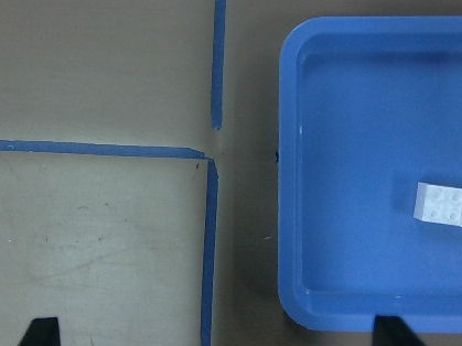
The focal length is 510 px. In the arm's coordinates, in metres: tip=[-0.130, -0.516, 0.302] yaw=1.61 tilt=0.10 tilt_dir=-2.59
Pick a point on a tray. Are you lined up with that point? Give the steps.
Tray: pixel (395, 103)
Going straight down, the gripper lands at: (209, 193)
Gap right in the image: about 0.167 m
Gap up in the image: about 0.082 m
Image right, in the arm's axes = (cos(yaw), sin(yaw)) = (cos(1.61), sin(1.61)) = (-0.039, 0.999)
Image up, in the arm's axes = (-sin(yaw), cos(yaw)) = (-0.999, -0.039)
Move = gap right * image right + gap up * image up = 0.167 * (-0.039, 0.999) + 0.082 * (-0.999, -0.039) = (-0.088, 0.164) m
Target = tip + move = (-0.130, -0.516) + (-0.088, 0.164) = (-0.218, -0.352) m
Distance to move = sqrt((-0.088)^2 + 0.164^2) = 0.186 m
Lined up (within 0.02 m)? 0.186 >= 0.02, so no
